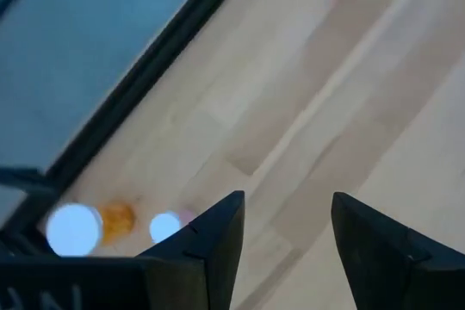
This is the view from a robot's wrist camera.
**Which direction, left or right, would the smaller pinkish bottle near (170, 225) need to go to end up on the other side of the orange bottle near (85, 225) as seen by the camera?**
left

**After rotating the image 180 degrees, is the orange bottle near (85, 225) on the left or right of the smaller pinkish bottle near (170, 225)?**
right

